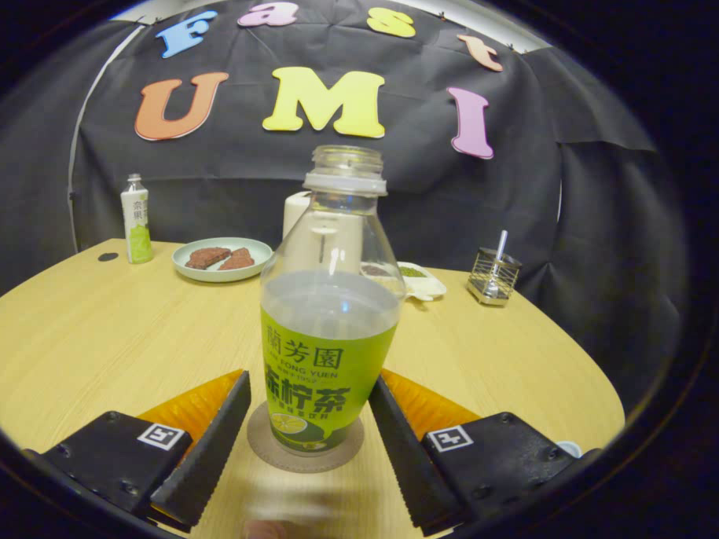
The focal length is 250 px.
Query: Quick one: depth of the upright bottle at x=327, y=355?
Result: around 93 mm
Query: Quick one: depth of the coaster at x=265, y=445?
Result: around 135 mm
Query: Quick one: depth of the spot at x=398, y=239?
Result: around 754 mm
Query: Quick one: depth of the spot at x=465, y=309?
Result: around 474 mm
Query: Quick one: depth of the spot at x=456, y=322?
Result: around 413 mm
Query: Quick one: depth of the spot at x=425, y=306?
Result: around 457 mm
